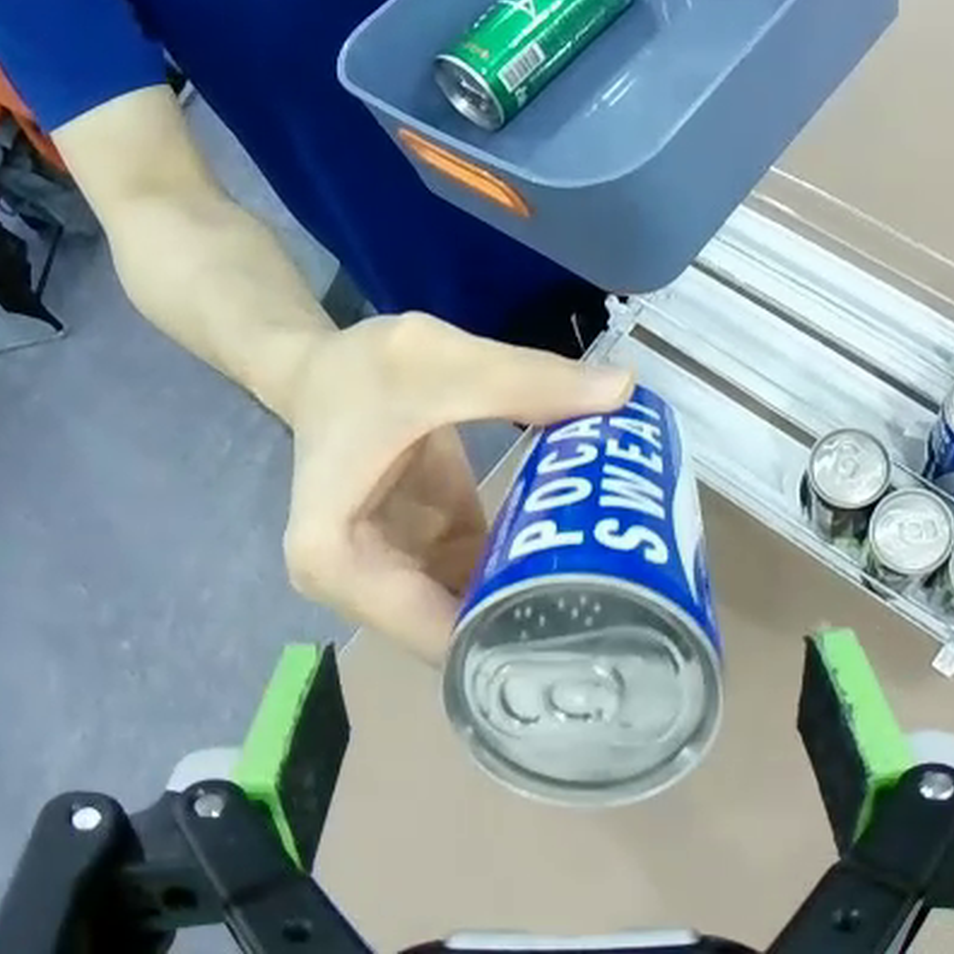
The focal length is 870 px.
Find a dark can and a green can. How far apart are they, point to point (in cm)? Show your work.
Dark can: pixel (851, 466), depth: about 51.1 cm
Green can: pixel (526, 39), depth: about 43.4 cm
Gap in the image plane: about 30.3 cm
Depth gap = 51.1 - 43.4 = 7.7 cm
Straight-line distance = sqrt(gap in the image plane^2 + depth gap^2) = sqrt(30.3^2 + 7.7^2) = 31.3 cm
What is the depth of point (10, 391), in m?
2.10
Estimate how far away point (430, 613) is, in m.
0.26
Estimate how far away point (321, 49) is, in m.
0.53
